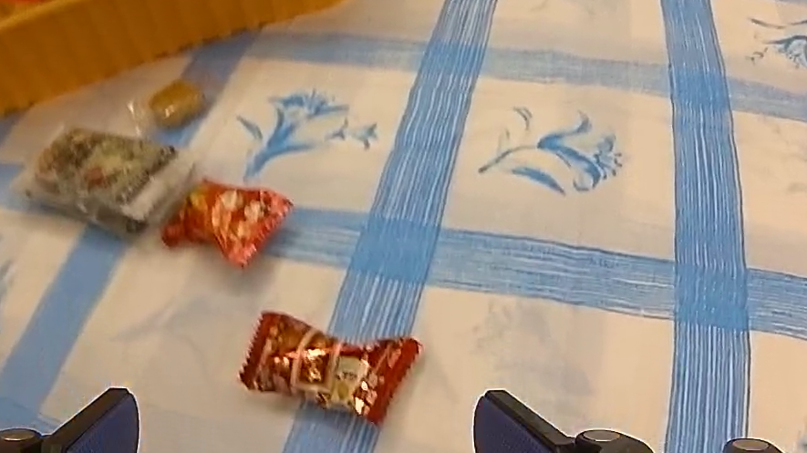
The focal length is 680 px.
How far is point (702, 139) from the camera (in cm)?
24.9
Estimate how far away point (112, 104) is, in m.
0.338
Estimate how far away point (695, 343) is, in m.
0.198
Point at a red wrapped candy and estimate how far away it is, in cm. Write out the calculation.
Location: (326, 365)
Edges: (250, 342), (402, 383)
Size in the image = √((402 − 250)² + (383 − 342)²) = 157 px
Physical size ≈ 5.1 cm
Distance = focal length × physical size / size in the image = 680 × 5.1 / 157 = 22.1 cm
